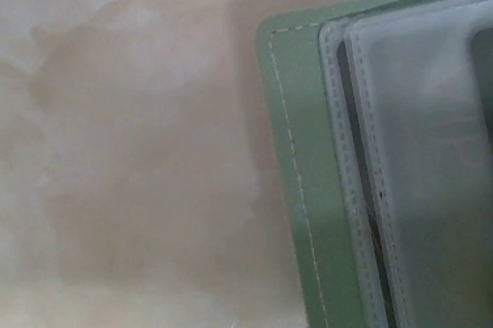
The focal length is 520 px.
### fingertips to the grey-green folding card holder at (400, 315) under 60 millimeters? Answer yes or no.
Yes

